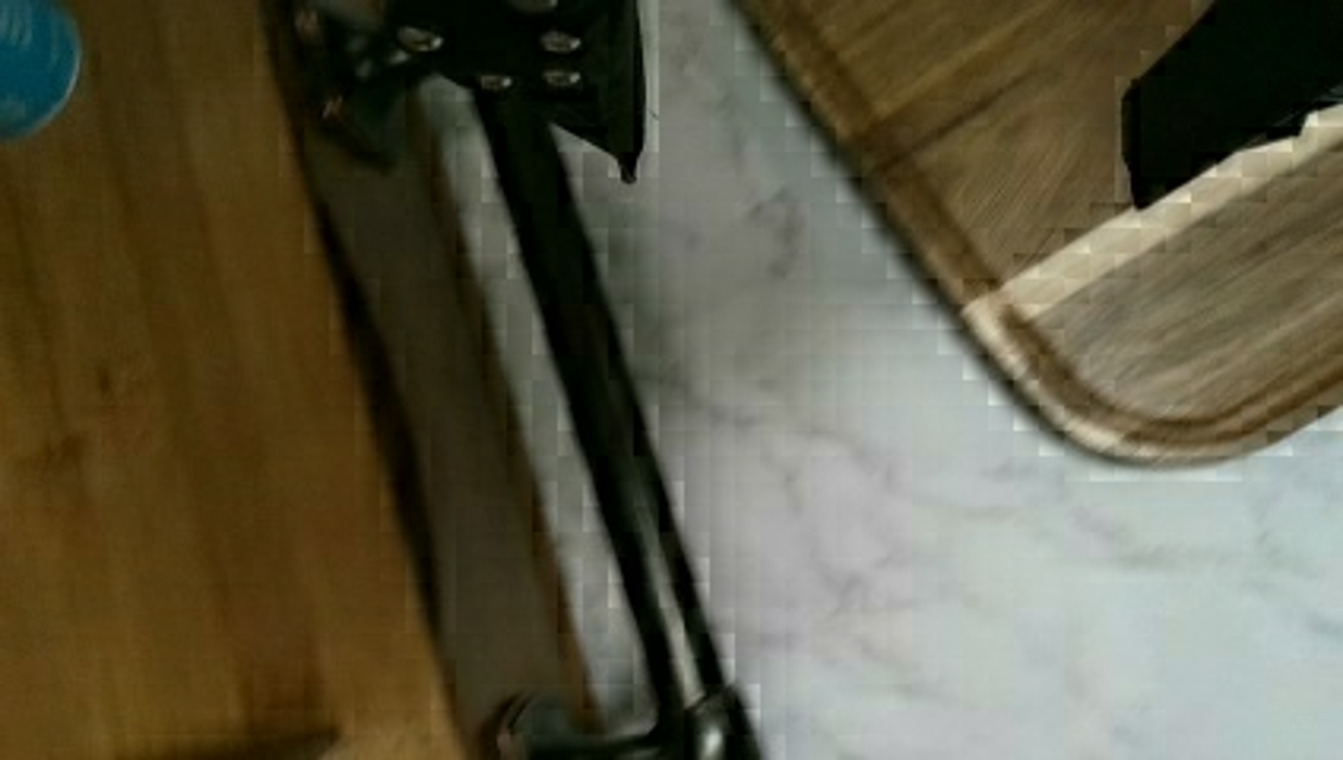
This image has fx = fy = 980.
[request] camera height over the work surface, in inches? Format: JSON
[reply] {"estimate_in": 13.8}
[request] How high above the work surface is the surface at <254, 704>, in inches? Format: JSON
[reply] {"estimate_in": 5.0}
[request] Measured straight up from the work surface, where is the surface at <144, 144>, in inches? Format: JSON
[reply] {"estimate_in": 5.0}
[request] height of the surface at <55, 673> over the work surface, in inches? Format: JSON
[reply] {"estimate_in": 5.0}
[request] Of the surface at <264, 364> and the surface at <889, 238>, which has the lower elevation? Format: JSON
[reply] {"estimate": "surface at <889, 238>"}
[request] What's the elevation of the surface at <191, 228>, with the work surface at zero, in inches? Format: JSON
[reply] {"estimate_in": 5.0}
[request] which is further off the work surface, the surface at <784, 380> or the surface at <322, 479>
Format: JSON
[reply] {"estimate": "surface at <322, 479>"}
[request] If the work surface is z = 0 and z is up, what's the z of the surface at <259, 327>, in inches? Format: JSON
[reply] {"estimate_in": 5.0}
